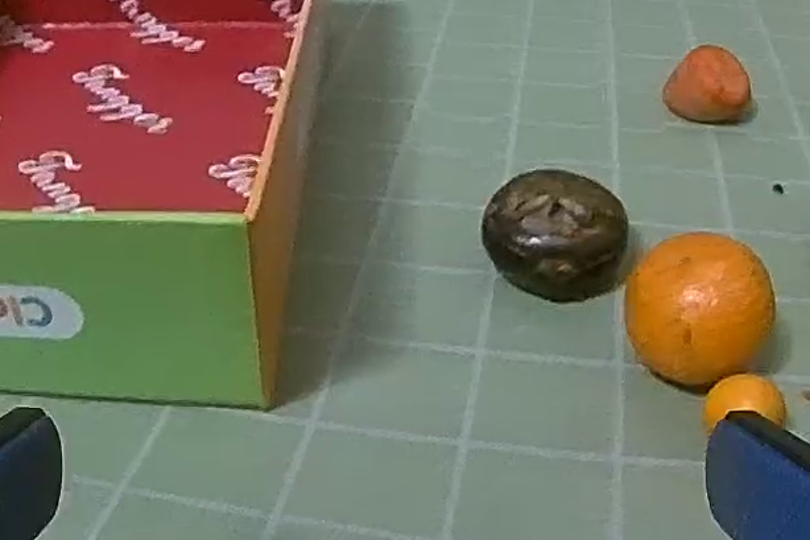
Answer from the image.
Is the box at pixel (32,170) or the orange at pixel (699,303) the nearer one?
The orange

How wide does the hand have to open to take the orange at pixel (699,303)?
3.8 cm

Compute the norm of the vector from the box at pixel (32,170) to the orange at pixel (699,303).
22.7 cm

